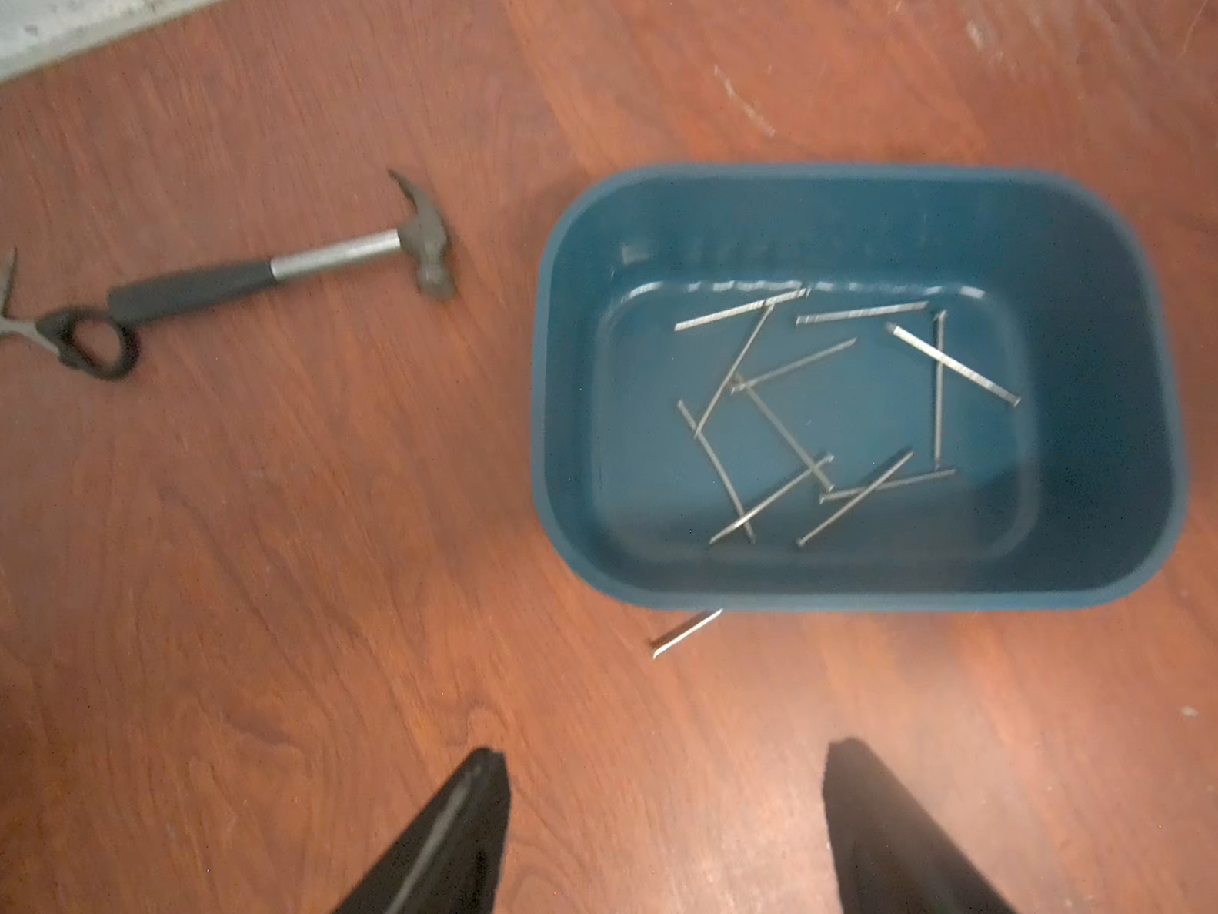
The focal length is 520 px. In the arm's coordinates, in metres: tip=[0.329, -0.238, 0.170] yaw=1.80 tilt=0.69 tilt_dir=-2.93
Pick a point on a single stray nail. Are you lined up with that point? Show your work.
Single stray nail: pixel (687, 631)
Going straight down, the gripper lands at: (671, 648)
Error right in the picture ≈ 0.008 m
Error up in the picture ≈ 0.007 m
Picture right, in the arm's axes = (cos(yaw), sin(yaw)) = (cos(1.80), sin(1.80)) = (-0.227, 0.974)
Picture up, in the arm's axes = (-sin(yaw), cos(yaw)) = (-0.974, -0.227)
Move = error right * picture right + error up * picture up = 0.008 * (-0.227, 0.974) + 0.007 * (-0.974, -0.227) = (-0.009, 0.006) m
Target = tip + move = (0.329, -0.238) + (-0.009, 0.006) = (0.320, -0.232) m
Length of the move = sqrt((-0.009)^2 + 0.006^2) = 0.011 m
Lined up (within 0.02 m)? 0.011 < 0.02, so yes
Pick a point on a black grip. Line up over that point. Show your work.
Black grip: pixel (265, 269)
Going straight down, the gripper lands at: (671, 648)
Error right in the picture ≈ -0.206 m
Error up in the picture ≈ 0.175 m
Picture right, in the arm's axes = (cos(yaw), sin(yaw)) = (cos(1.80), sin(1.80)) = (-0.227, 0.974)
Picture up, in the arm's axes = (-sin(yaw), cos(yaw)) = (-0.974, -0.227)
Move = error right * picture right + error up * picture up = -0.206 * (-0.227, 0.974) + 0.175 * (-0.974, -0.227) = (-0.124, -0.240) m
Target = tip + move = (0.329, -0.238) + (-0.124, -0.240) = (0.205, -0.478) m
Length of the move = sqrt((-0.124)^2 + (-0.240)^2) = 0.270 m
Lined up before the move (within 0.02 m)? 0.270 >= 0.02, so no
